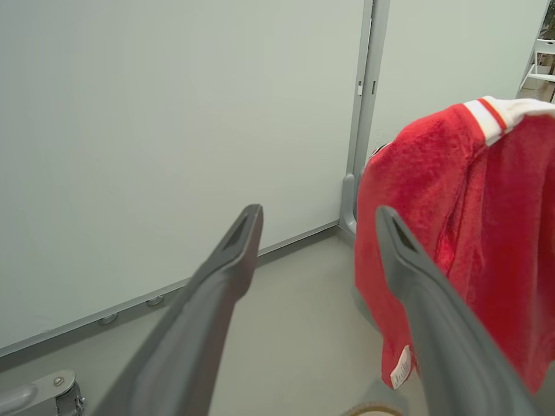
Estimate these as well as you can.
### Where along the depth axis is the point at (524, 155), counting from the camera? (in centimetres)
14.4 centimetres

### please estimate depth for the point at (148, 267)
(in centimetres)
64.1 centimetres

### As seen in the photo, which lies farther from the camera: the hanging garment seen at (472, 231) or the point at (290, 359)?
the point at (290, 359)

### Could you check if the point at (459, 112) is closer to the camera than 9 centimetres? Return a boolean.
false

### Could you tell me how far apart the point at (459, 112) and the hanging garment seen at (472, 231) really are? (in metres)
0.073 metres

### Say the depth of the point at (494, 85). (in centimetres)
101.1 centimetres

